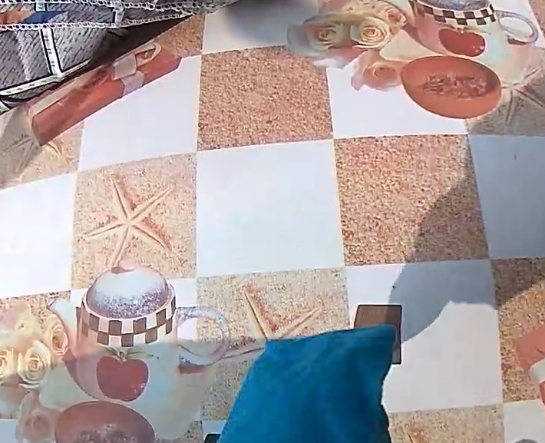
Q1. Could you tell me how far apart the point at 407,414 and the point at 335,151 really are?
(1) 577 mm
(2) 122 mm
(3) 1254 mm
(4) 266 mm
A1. 2

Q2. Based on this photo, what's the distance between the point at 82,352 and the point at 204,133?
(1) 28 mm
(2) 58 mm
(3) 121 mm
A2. 3

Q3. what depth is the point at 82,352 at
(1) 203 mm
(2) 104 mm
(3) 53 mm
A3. 1

